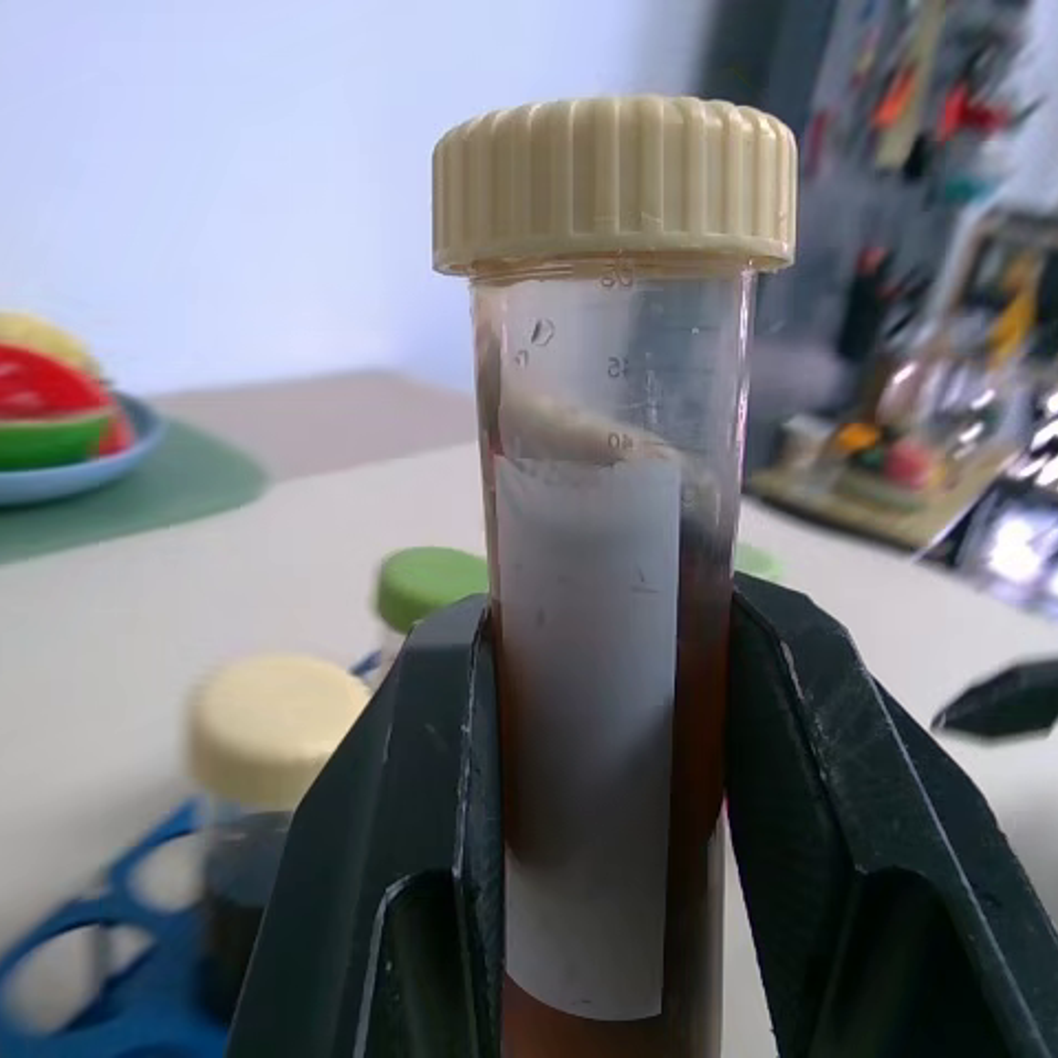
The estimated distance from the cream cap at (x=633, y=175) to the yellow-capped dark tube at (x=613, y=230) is 4 millimeters.
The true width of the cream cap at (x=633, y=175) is 12 millimeters.
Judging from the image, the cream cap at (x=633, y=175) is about 32 millimeters long.
